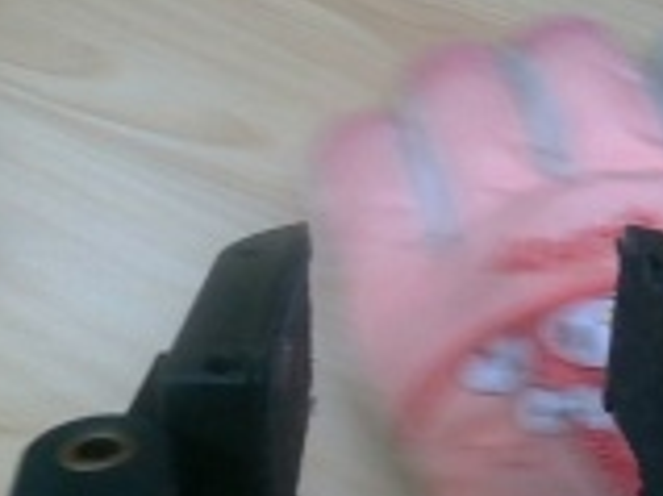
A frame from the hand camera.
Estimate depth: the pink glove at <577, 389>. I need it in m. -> About 0.164 m.
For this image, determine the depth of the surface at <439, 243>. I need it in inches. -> About 7.3 in.
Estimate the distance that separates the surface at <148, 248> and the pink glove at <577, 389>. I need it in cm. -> About 10.9 cm.
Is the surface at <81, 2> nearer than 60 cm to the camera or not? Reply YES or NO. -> YES.
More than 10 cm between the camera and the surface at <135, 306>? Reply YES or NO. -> YES.
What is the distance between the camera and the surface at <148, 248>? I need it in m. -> About 0.222 m.
